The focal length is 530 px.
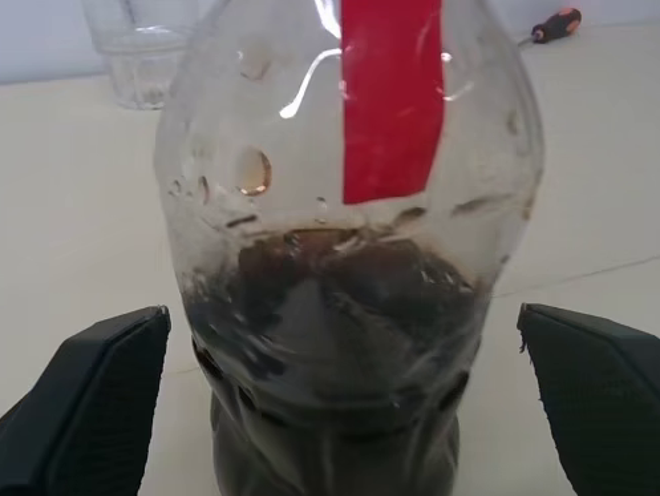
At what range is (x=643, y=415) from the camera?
6.9 centimetres

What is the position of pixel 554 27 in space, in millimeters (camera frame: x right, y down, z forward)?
(227, -223, 551)

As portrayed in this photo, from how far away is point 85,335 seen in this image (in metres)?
0.079

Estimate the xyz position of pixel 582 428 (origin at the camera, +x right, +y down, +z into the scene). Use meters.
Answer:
(0.040, 0.029, 0.083)

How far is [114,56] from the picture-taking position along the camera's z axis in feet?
1.309

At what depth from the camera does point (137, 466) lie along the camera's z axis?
3.12 inches

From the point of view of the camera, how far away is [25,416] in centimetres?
6.2

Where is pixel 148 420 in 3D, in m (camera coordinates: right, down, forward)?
(-0.030, 0.029, 0.086)

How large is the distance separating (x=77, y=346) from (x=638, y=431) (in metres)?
0.078

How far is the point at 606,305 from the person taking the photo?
215mm

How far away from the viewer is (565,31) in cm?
56.4

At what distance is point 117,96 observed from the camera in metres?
0.415

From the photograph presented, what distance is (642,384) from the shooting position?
0.230 ft
